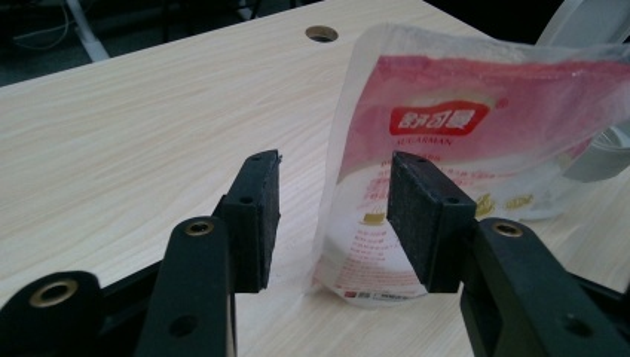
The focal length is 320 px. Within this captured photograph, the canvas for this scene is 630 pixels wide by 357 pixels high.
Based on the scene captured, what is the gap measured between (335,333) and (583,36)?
0.295 metres

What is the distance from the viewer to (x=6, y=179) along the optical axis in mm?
276

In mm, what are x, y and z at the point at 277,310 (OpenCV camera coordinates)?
(-28, 96, 235)

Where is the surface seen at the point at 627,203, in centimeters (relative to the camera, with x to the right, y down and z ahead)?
(32.8, 2.6, 33.6)

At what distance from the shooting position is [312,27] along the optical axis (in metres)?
0.493

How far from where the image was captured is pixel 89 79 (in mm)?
366

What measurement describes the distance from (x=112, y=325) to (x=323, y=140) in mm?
296

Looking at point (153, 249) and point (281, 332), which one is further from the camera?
point (153, 249)

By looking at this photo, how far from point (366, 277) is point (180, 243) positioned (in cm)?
14.6

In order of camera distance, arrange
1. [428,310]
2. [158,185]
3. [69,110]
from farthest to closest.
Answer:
[69,110], [158,185], [428,310]

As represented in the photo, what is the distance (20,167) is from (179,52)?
218 millimetres

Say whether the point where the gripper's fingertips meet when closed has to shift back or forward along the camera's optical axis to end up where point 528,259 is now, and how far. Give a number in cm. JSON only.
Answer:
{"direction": "back", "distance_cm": 4.9}

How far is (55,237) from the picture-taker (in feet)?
0.819

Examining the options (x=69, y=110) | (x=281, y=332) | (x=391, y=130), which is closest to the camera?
(x=391, y=130)

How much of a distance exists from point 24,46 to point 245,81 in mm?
1553

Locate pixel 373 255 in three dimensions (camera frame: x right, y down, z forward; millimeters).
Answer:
(33, 43, 181)

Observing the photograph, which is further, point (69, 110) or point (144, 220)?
point (69, 110)

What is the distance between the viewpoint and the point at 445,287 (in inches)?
3.31

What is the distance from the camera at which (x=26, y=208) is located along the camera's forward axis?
0.857 feet

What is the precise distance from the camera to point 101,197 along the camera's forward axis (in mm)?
276

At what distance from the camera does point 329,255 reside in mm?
185

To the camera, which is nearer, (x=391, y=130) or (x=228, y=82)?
(x=391, y=130)

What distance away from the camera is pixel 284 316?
23.3cm

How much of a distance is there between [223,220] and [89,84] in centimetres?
38.6

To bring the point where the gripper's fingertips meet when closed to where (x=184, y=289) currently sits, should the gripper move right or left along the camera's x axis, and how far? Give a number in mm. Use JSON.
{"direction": "left", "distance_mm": 33}

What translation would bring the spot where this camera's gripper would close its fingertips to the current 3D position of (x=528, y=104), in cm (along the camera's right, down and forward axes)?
(8.0, -3.3, 2.3)

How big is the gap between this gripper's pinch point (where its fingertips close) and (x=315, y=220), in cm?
17.6
